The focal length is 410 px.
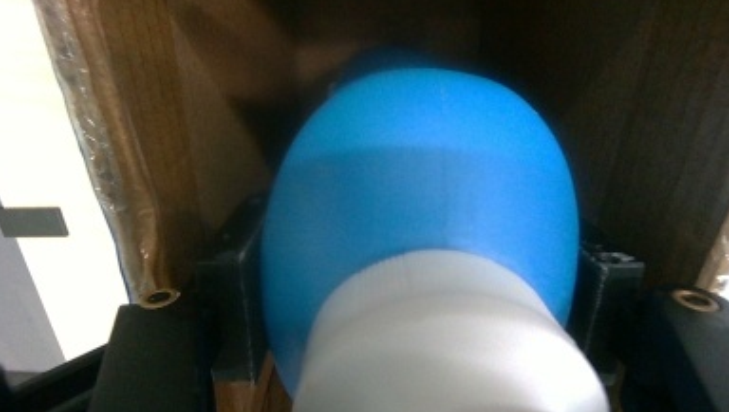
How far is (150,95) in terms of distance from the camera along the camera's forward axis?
0.069 m

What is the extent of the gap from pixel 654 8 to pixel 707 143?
0.031 m

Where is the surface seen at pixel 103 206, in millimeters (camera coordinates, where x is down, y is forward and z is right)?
(0, 64, -41)

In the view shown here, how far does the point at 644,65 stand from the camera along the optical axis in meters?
0.082

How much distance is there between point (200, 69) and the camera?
0.089 m

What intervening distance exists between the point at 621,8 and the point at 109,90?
0.336 feet

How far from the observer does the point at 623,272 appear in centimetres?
7.3

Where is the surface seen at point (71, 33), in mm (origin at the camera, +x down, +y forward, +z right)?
(-23, 53, -39)

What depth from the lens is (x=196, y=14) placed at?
0.087 metres

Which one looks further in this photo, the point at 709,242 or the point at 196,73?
the point at 196,73

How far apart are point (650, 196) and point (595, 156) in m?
0.022

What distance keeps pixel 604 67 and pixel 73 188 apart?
300 millimetres

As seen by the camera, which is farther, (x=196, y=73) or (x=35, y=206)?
(x=35, y=206)

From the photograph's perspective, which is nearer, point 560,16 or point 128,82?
point 128,82

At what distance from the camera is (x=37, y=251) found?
286mm

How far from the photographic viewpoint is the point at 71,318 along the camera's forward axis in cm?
30.8

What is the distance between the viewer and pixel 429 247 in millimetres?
68

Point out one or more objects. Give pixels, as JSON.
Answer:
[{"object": "blue-and-white bottle", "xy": [420, 262]}]
